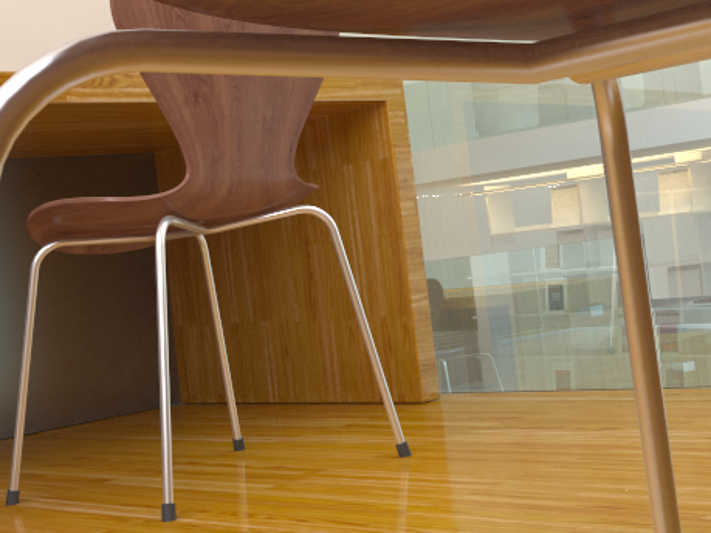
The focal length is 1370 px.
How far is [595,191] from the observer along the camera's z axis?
2.39 m

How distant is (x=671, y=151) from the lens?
7.50 feet

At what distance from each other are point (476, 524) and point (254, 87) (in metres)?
0.68

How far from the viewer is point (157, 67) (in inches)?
14.8

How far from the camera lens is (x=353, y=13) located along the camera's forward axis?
0.35 m

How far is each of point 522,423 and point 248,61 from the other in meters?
1.79

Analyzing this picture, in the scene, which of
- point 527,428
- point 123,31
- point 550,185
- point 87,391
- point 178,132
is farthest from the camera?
point 87,391

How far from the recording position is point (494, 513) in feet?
4.81

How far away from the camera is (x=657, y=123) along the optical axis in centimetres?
230

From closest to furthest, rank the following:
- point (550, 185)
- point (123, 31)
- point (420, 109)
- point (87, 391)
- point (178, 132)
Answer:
1. point (123, 31)
2. point (178, 132)
3. point (550, 185)
4. point (420, 109)
5. point (87, 391)

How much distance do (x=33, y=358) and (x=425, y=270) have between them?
2.74ft

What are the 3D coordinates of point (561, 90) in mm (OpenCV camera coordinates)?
(364, -311, 2414)

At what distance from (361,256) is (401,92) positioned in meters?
0.32

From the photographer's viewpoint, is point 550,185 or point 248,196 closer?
point 248,196

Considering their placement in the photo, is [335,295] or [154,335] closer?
[335,295]

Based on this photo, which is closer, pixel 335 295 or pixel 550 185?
pixel 550 185

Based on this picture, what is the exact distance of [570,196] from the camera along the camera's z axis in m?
2.42

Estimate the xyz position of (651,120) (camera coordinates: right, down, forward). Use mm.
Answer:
(498, -247, 2305)

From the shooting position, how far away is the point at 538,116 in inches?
96.4

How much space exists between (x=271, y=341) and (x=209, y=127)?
1099mm

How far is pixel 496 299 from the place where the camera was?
2543mm

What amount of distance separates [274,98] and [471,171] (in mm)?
794

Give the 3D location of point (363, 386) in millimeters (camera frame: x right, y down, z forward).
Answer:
(15, 227, 2633)
